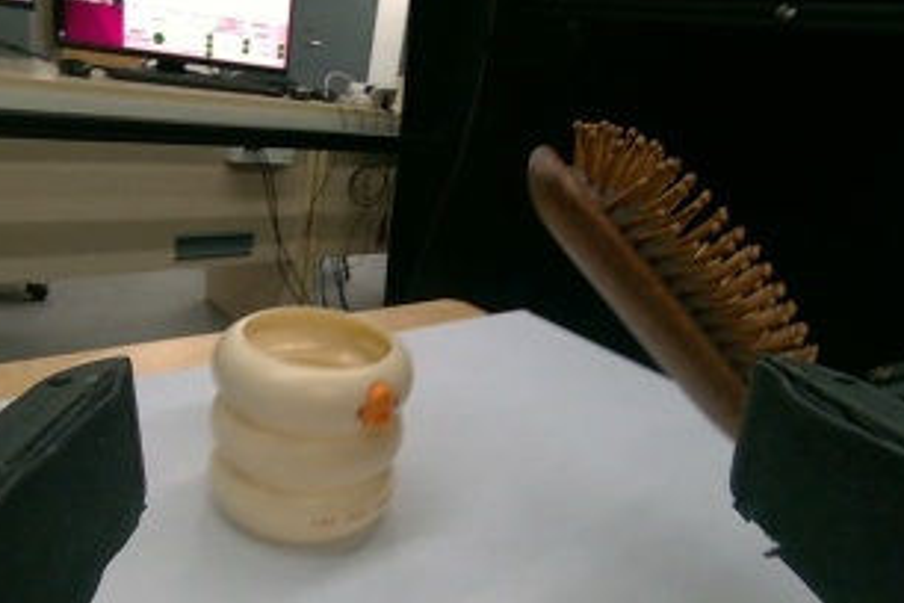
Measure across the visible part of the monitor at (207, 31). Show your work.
True span ≈ 61.9 cm
Opposite edges: (54, 31), (290, 31)
Span in pixels = 290 − 54 = 236 px
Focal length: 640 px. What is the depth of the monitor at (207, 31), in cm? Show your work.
Distance from the camera = focal length × true span / span in pixels = 640 × 61.9 / 236 = 167.9 cm
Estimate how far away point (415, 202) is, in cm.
156.4
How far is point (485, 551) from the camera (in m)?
0.347
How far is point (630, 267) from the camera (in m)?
0.198
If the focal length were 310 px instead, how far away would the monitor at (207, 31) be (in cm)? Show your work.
Distance from the camera = focal length × true span / span in pixels = 310 × 61.9 / 236 = 81.3 cm
